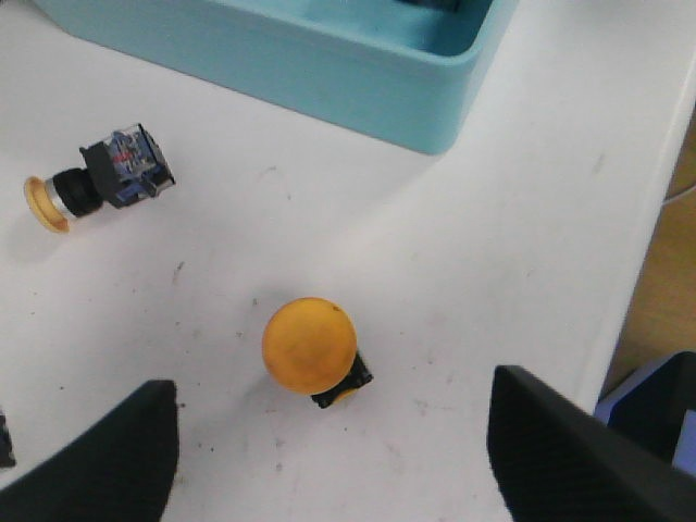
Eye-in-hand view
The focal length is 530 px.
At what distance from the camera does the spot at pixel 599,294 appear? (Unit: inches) 11.0 in.
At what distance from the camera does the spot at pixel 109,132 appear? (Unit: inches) 13.7 in.
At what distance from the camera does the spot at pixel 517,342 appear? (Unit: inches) 10.9 in.
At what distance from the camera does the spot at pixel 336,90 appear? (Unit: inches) 11.1 in.
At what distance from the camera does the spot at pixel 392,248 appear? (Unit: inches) 11.8 in.
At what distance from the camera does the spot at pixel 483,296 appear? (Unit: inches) 11.3 in.
